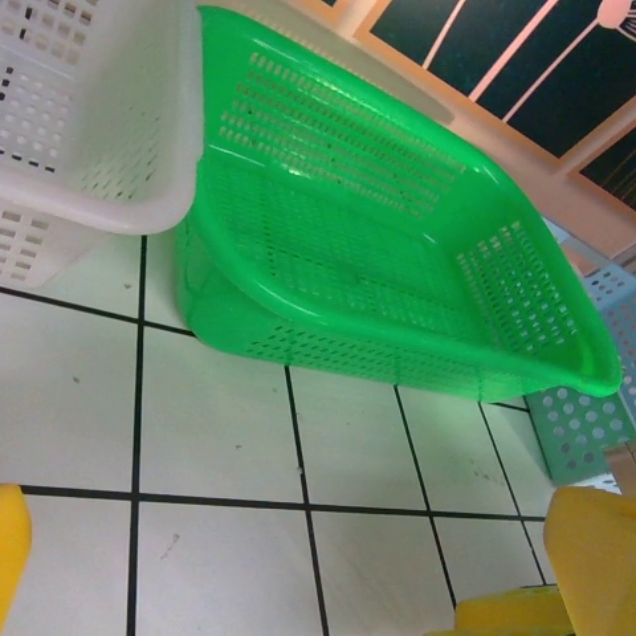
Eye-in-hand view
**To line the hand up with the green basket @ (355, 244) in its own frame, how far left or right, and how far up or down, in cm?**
6.5 centimetres right and 7.5 centimetres down

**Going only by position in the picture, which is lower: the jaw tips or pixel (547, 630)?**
Pixel (547, 630)

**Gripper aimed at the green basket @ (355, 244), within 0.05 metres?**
No

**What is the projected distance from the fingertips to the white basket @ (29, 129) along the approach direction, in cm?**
27.3 centimetres

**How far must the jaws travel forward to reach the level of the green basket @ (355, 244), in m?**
0.381 metres

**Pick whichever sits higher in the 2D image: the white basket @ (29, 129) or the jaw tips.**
The white basket @ (29, 129)

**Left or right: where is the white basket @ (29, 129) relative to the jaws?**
Left

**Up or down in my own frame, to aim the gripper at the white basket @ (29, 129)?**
Up

